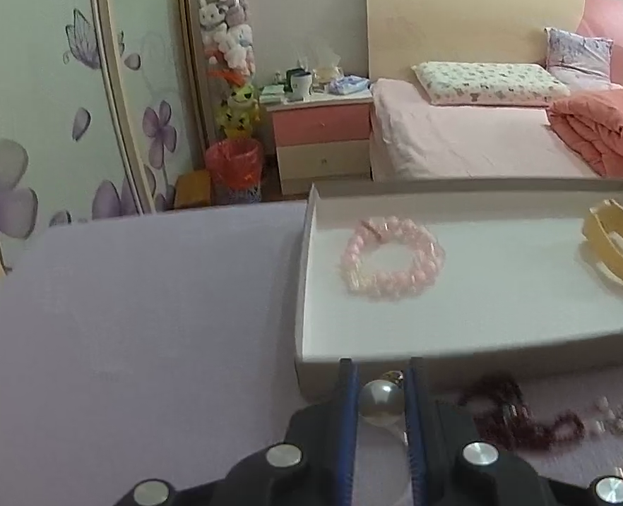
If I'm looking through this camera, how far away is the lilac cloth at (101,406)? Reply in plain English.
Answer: The lilac cloth at (101,406) lies at roughly 9.6 inches from the camera.
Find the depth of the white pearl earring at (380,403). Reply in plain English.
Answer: From where the picture was taken, the white pearl earring at (380,403) is about 4.6 inches away.
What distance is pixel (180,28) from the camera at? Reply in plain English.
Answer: The camera depth at pixel (180,28) is 72.5 inches.
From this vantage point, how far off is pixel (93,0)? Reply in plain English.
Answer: The camera depth at pixel (93,0) is 42.8 inches.
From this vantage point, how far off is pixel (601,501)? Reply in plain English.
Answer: From the viewpoint of this photo, pixel (601,501) is 1.9 inches away.
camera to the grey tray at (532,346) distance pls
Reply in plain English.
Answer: From where the picture was taken, the grey tray at (532,346) is about 7.9 inches away.
